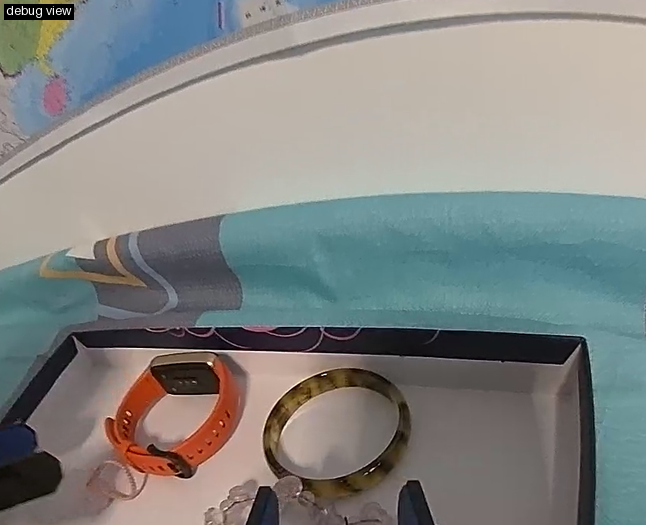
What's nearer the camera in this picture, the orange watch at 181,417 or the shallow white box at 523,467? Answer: The shallow white box
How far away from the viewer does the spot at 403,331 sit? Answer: About 181 millimetres
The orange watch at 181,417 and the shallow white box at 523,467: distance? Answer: About 163 millimetres
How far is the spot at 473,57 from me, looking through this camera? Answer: About 203 millimetres
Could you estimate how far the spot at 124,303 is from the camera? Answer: About 376 millimetres
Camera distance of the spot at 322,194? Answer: About 279 millimetres
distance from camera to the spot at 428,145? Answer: About 239 millimetres
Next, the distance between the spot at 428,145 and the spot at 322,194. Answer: About 72 millimetres
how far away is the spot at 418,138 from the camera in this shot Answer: About 238 millimetres
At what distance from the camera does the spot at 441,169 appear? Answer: About 242 millimetres
